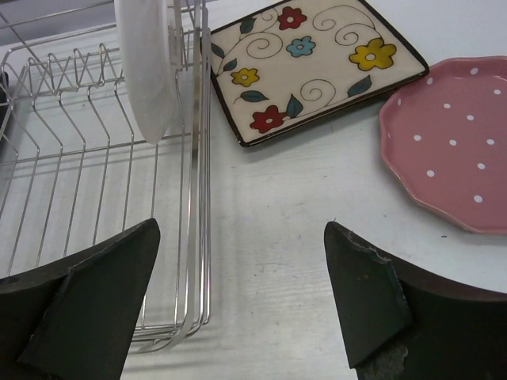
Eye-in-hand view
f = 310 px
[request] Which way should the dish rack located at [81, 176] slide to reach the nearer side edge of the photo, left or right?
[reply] Left
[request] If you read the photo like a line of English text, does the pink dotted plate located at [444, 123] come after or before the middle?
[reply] After
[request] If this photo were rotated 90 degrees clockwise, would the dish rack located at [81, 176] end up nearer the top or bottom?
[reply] Top
